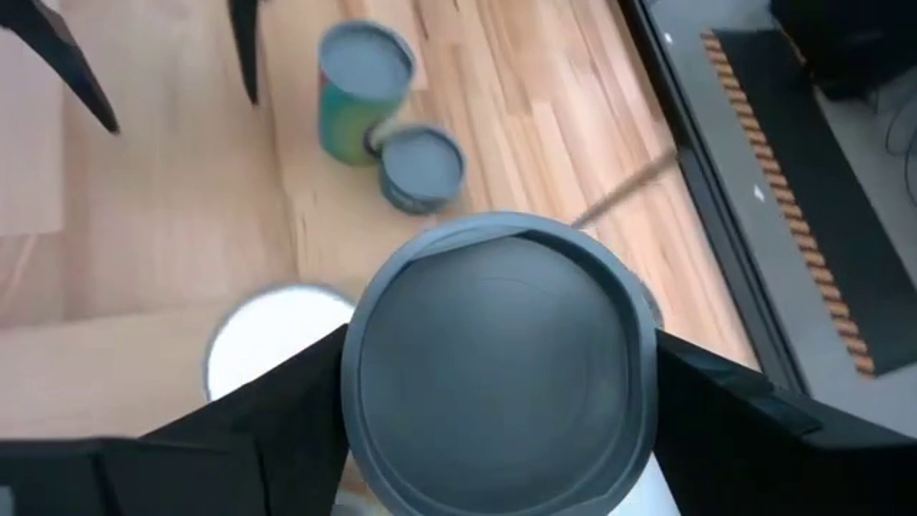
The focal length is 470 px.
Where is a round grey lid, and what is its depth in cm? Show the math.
Location: (497, 377)
Edges: (342, 365), (653, 363)
Span in the image = sqrt((653 - 342)**2 + (365 - 363)**2) = 311 px
True span ~ 6.2 cm
Distance from the camera = focal length * true span / span in the image = 470 * 6.2 / 311 = 9.4 cm
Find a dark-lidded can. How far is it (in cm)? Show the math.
Location: (367, 65)
Edges: (320, 92), (407, 92)
Span in the image = 407 - 320 = 87 px
True span ~ 5.9 cm
Distance from the camera = focal length * true span / span in the image = 470 * 5.9 / 87 = 31.9 cm
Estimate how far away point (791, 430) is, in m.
0.060
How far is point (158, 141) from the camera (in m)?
0.334
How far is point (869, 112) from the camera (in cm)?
213.9
